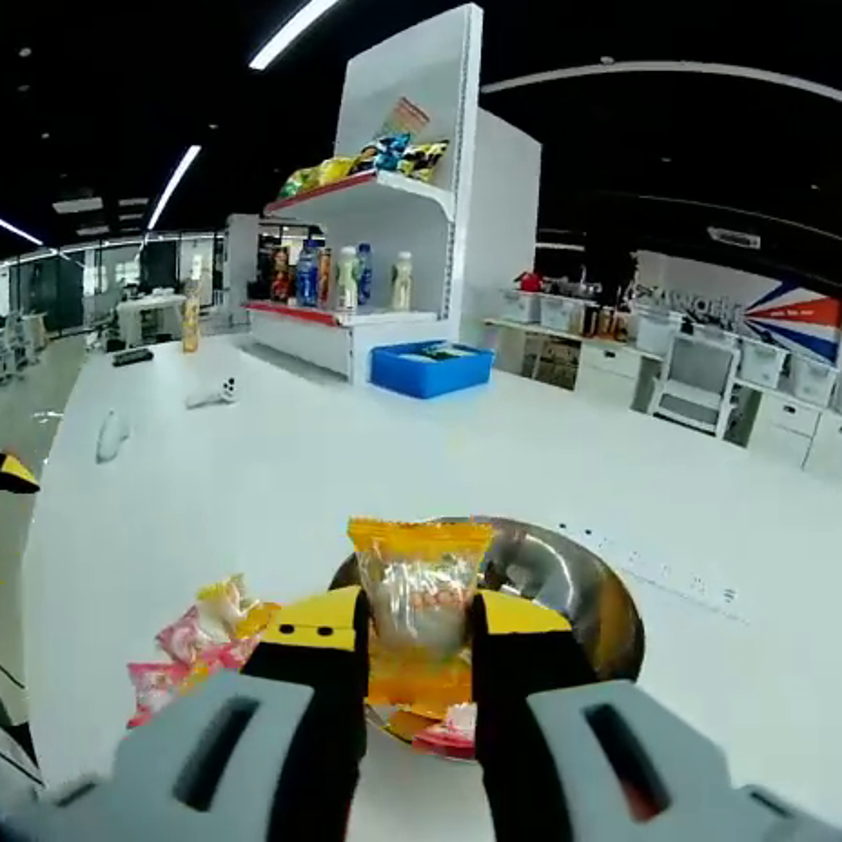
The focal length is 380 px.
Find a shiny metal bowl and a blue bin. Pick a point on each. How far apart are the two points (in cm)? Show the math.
Shiny metal bowl: pixel (534, 565), depth ≈ 26.0 cm
Blue bin: pixel (401, 374), depth ≈ 88.6 cm
Difference across the image ≈ 24.1 cm
Depth difference = 88.6 - 26.0 = 62.6 cm
Straight-line distance = √(difference across the image² + depth difference²) = √(24.1² + 62.6²) = 67.1 cm
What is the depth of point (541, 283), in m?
2.695
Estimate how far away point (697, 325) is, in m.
1.727
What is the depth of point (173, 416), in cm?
65.4
